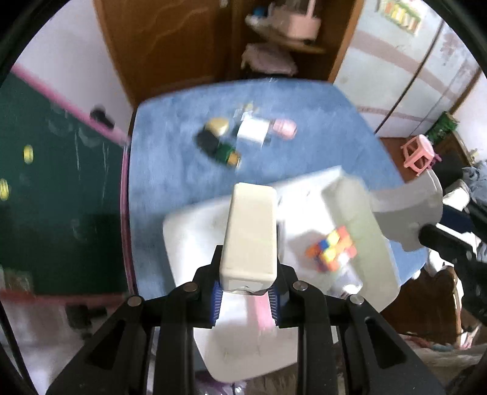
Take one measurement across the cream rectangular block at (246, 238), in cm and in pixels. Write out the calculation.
Actual size ≈ 2.5 cm
Opposite edges: (224, 238), (277, 240)
Size in the image = √((277 - 224)² + (240 - 238)²) = 53 px
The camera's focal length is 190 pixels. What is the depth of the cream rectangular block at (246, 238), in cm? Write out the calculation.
Depth = focal length · actual size / size in the image = 190 · 2.5 / 53 = 9.0 cm
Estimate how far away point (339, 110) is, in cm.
45.3
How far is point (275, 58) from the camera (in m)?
0.865
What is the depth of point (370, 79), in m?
0.712
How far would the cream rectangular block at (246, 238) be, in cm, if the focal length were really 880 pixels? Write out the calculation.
Depth = focal length · actual size / size in the image = 880 · 2.5 / 53 = 41.5 cm
